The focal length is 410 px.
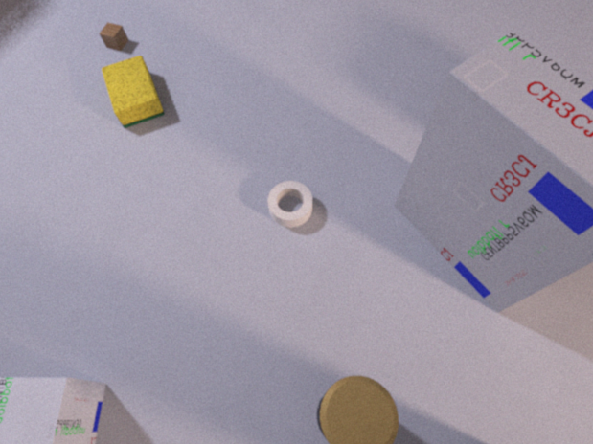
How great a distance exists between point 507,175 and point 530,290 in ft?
0.40

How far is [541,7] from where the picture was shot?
628 mm

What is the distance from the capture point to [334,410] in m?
0.27

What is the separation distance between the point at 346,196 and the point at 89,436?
1.200ft

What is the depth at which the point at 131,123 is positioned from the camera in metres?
0.55

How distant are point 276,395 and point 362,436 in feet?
0.50

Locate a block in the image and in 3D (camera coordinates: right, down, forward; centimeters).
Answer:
(114, 36), at (-26.6, -27.0, 59.2)

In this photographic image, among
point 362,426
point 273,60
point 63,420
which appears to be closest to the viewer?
point 362,426

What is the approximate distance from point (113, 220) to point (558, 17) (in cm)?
69.5

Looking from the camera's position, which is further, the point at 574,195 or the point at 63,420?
the point at 63,420

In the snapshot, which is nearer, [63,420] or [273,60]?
[63,420]

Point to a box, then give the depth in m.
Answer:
(531, 173), 0.289 m

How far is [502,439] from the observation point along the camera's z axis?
14.91 inches

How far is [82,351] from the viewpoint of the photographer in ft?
1.39

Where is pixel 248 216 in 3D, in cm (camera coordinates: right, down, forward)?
(-5.8, -0.6, 48.7)

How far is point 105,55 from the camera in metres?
0.61

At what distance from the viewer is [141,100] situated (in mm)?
528

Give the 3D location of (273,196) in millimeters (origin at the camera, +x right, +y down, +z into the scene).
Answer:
(-28, -30, 476)

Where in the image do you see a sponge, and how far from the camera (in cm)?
[132, 92], 53.5 cm

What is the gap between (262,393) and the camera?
1.315ft
